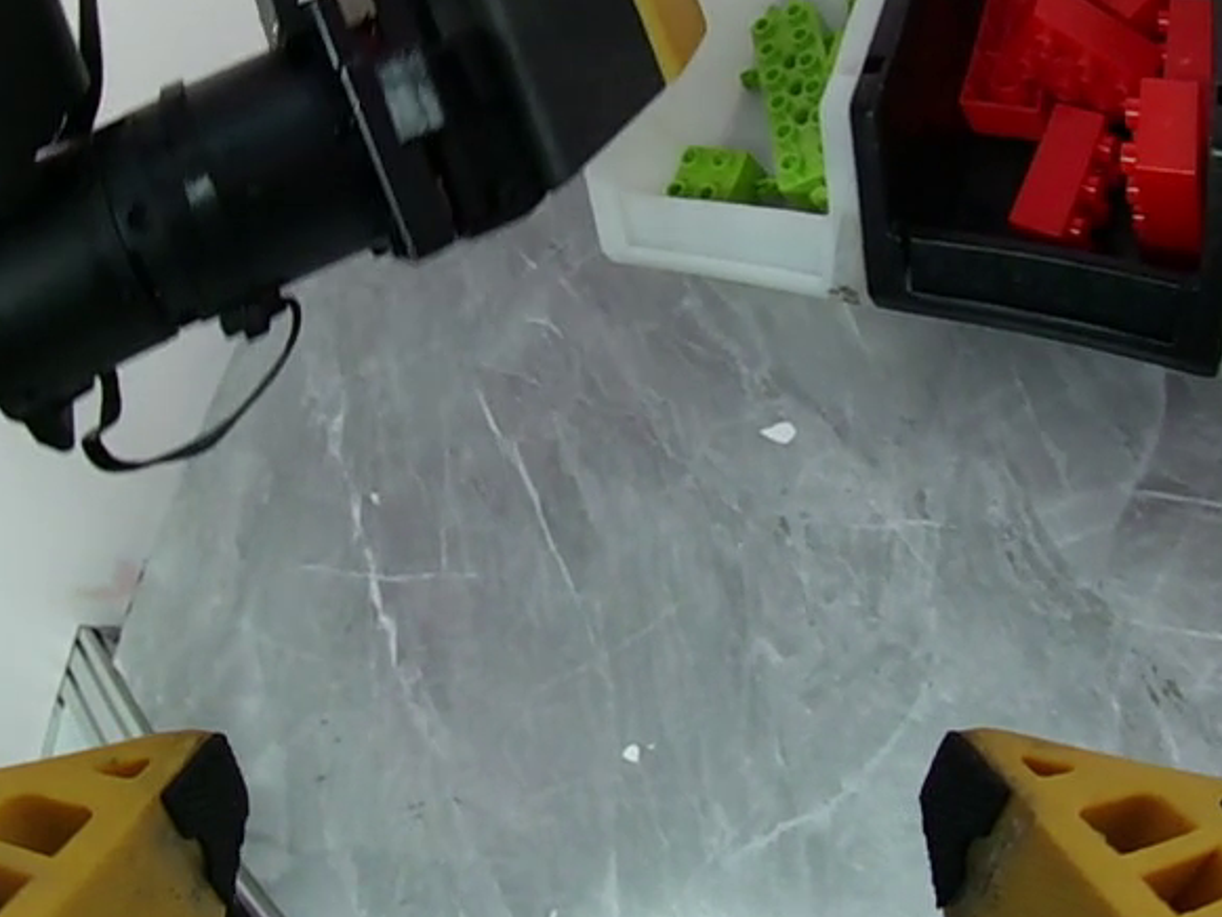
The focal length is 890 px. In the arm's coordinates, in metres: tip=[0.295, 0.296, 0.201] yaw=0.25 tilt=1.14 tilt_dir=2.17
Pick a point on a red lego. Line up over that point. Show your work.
Red lego: at (1075, 167)
Going straight down, the gripper lands at: (967, 777)
Error right in the picture ≈ 0.081 m
Error up in the picture ≈ 0.167 m
Picture right, in the arm's axes = (cos(yaw), sin(yaw)) = (cos(0.25), sin(0.25)) = (0.969, 0.247)
Picture up, in the arm's axes = (-sin(yaw), cos(yaw)) = (-0.247, 0.969)
Move = error right × picture right + error up × picture up = 0.081 × (0.969, 0.247) + 0.167 × (-0.247, 0.969) = (0.037, 0.182) m
New position = tip + move = (0.295, 0.296) + (0.037, 0.182) = (0.332, 0.478) m
Distance to move = √(0.037² + 0.182²) = 0.186 m
Lined up already (within 0.02 m)? 0.186 ≥ 0.02, so no
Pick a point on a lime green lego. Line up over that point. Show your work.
Lime green lego: at (714, 171)
Going straight down, the gripper lands at: (967, 777)
Error right in the picture ≈ -0.052 m
Error up in the picture ≈ 0.240 m
Picture right, in the arm's axes = (cos(yaw), sin(yaw)) = (cos(0.25), sin(0.25)) = (0.969, 0.247)
Picture up, in the arm's axes = (-sin(yaw), cos(yaw)) = (-0.247, 0.969)
Move = error right × picture right + error up × picture up = -0.052 × (0.969, 0.247) + 0.240 × (-0.247, 0.969) = (-0.110, 0.220) m
New position = tip + move = (0.295, 0.296) + (-0.110, 0.220) = (0.185, 0.516) m
Distance to move = √((-0.110)² + 0.220²) = 0.246 m
Lined up already (within 0.02 m)? 0.246 ≥ 0.02, so no
